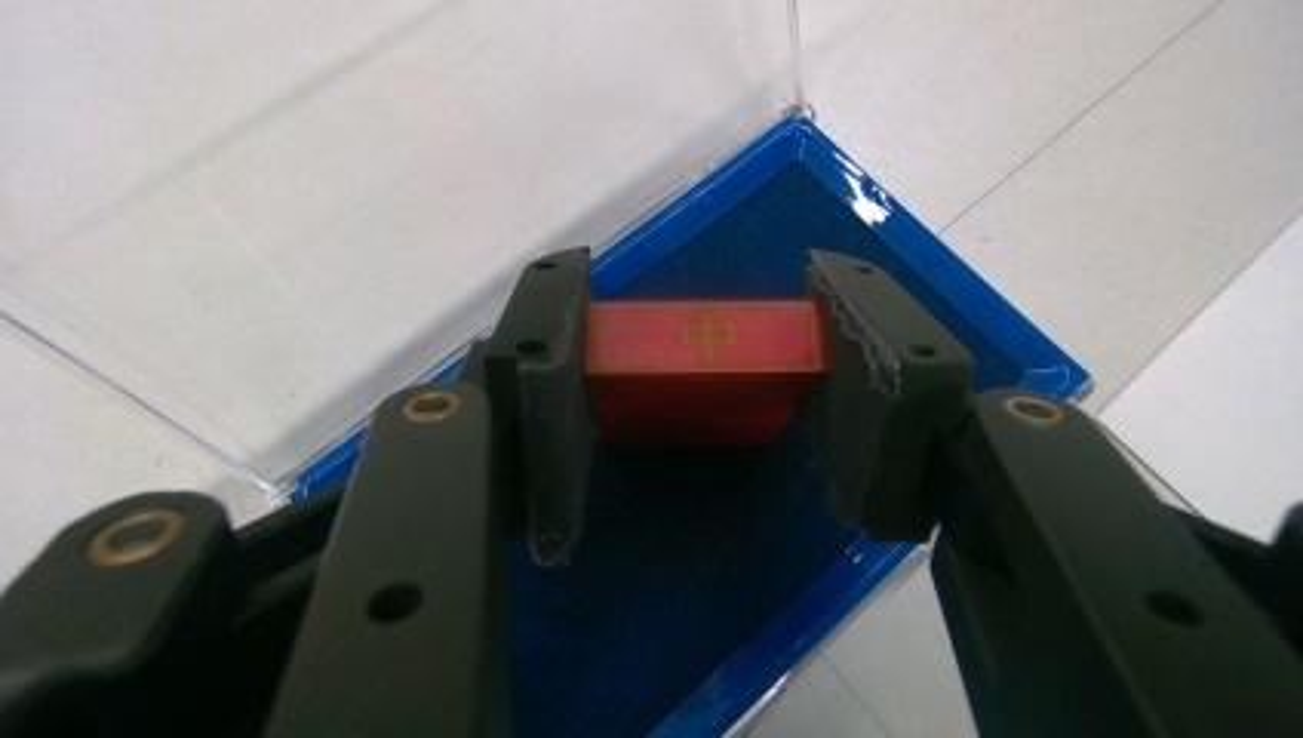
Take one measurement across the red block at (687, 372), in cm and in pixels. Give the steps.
Real size: about 3.1 cm
Endpoints: (588, 372), (825, 372)
Size in the image = 825 - 588 = 237 px
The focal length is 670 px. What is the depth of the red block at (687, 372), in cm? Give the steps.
Distance from the camera = focal length * real size / size in the image = 670 * 3.1 / 237 = 8.8 cm
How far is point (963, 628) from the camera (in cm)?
7.3
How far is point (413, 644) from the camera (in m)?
0.05
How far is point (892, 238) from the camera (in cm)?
14.1
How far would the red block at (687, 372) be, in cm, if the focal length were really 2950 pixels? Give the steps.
Distance from the camera = focal length * real size / size in the image = 2950 * 3.1 / 237 = 38.6 cm
